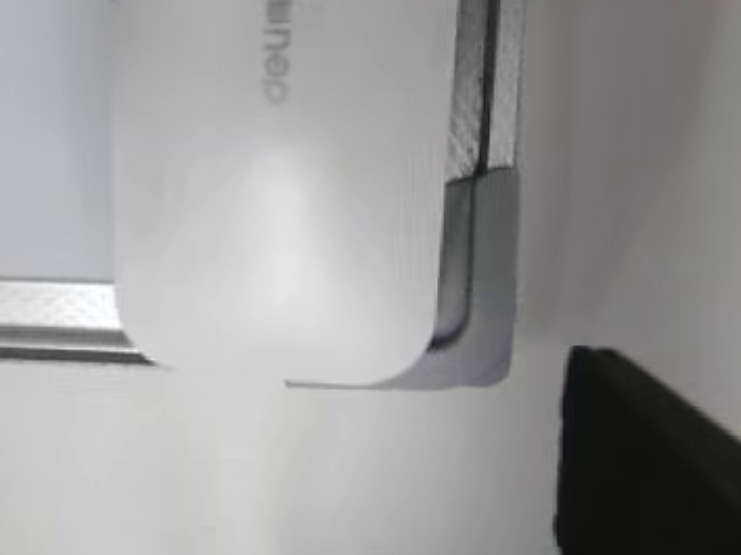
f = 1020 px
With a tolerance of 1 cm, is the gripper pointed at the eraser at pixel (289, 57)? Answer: no
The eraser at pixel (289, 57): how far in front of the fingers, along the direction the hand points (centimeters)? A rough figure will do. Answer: Close to 8 cm.
